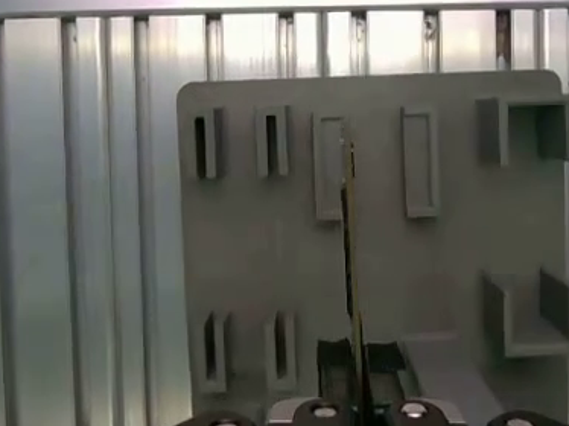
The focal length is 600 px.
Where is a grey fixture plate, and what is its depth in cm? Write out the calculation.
Location: (461, 177)
Edges: (186, 255), (563, 242)
Size in pixels = sqrt((563 - 186)^2 + (255 - 242)^2) = 377 px
True size ≈ 20.5 cm
Distance = focal length * true size / size in pixels = 600 * 20.5 / 377 = 32.6 cm
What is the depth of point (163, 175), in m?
0.333
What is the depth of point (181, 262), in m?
0.335
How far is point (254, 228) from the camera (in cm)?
32.5
